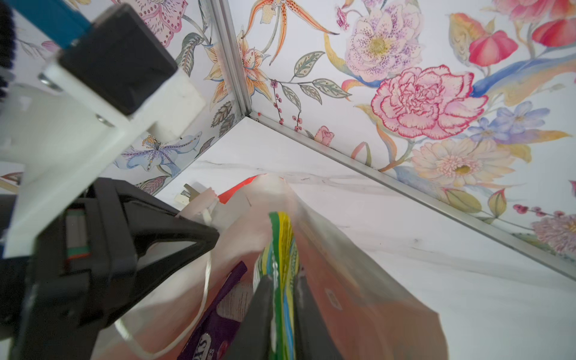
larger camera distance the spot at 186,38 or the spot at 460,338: the spot at 186,38
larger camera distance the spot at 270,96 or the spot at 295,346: the spot at 270,96
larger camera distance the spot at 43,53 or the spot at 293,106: the spot at 293,106
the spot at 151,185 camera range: 51 cm
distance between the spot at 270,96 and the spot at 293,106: 8 cm
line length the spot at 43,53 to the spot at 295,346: 47 cm
